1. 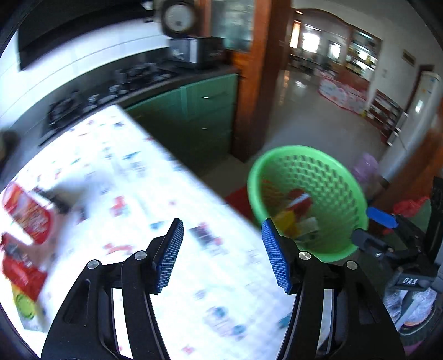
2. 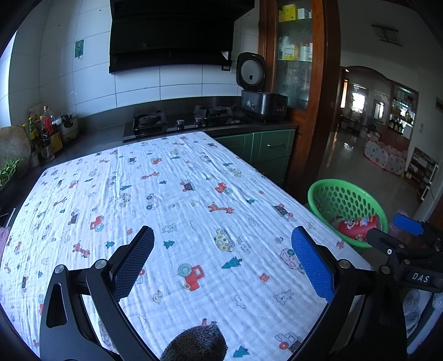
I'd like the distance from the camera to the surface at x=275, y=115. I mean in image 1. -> 204.4 centimetres.
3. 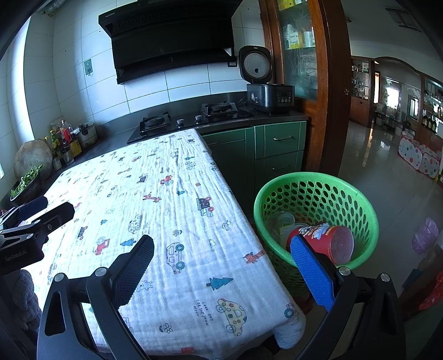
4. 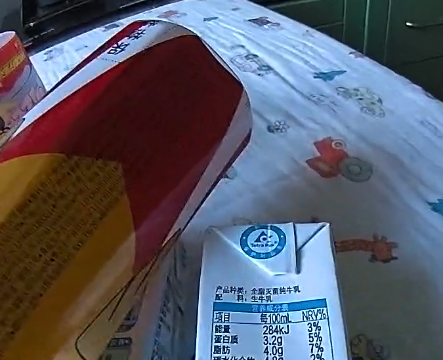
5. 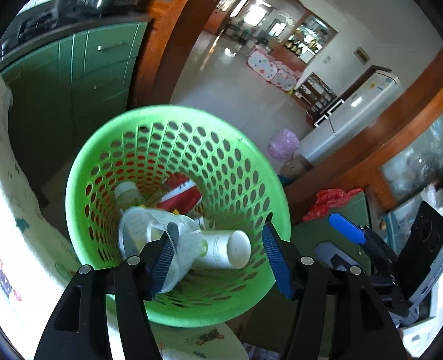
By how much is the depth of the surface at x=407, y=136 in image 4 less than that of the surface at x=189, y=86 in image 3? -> 86.2 centimetres.
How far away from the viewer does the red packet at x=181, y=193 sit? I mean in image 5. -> 28.8 centimetres.
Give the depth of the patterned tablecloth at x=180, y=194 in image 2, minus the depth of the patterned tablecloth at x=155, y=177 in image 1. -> 8.8 centimetres.
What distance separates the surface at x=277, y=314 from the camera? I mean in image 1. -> 14.7 centimetres.
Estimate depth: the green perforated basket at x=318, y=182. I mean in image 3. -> 38.1 centimetres.
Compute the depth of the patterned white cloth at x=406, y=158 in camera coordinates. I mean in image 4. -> 24.0 centimetres.
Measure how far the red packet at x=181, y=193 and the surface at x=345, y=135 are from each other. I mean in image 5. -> 150.8 centimetres.
